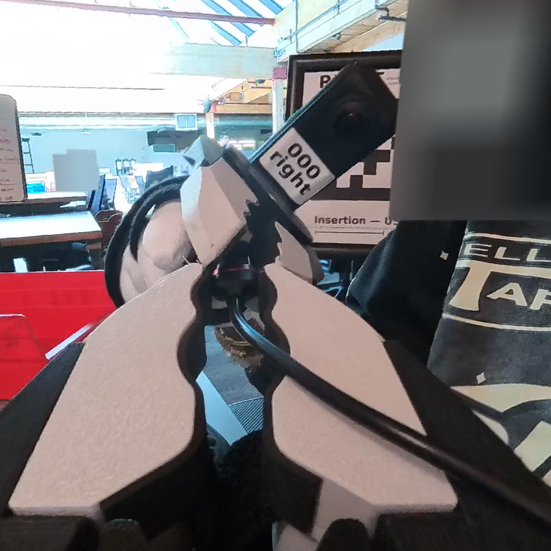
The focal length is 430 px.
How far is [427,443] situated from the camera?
0.070 m

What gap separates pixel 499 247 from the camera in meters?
0.311

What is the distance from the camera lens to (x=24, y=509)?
0.057 meters

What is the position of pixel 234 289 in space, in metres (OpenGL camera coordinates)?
(-0.014, -0.005, -0.137)

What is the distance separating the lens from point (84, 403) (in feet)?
0.246

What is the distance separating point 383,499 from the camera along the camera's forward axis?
63 mm

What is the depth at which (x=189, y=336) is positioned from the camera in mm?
94

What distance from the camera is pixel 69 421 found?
0.071 meters

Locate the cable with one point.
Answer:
[361, 410]

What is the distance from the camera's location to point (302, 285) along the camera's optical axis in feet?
0.377

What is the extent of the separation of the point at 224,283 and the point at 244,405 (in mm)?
323

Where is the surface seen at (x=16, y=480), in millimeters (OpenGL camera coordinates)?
(-40, -32, -61)
